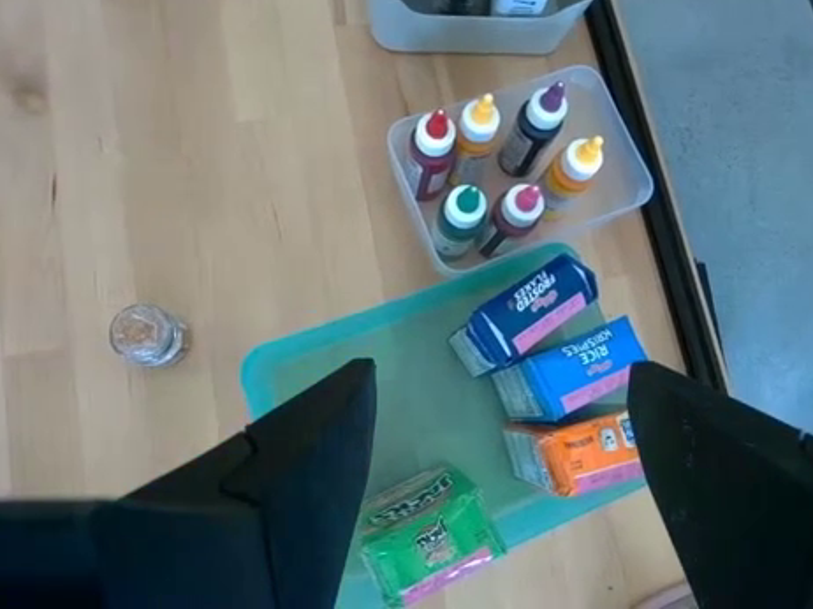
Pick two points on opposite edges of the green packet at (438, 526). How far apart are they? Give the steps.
Actual size ≈ 7.1 cm
Edge pixels: (367, 562), (483, 504)
Size in pixels = √((483 − 367)² + (562 − 504)²) = 130 px
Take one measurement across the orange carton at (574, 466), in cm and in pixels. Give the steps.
Actual size ≈ 3.9 cm
Edge pixels: (570, 425), (578, 493)
Size in pixels = √((578 − 570)² + (493 − 425)²) = 68 px
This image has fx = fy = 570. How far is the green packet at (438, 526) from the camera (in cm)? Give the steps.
Distance = focal length × actual size ÷ size in pixels = 570 × 7.1 ÷ 130 = 31.1 cm
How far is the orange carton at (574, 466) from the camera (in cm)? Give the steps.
Distance = focal length × actual size ÷ size in pixels = 570 × 3.9 ÷ 68 = 32.7 cm
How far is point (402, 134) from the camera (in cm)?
44.3
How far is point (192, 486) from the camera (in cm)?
6.1
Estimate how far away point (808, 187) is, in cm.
154.2
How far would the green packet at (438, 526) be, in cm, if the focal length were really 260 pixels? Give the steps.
Distance = focal length × actual size ÷ size in pixels = 260 × 7.1 ÷ 130 = 14.2 cm
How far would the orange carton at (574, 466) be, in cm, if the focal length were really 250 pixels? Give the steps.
Distance = focal length × actual size ÷ size in pixels = 250 × 3.9 ÷ 68 = 14.3 cm
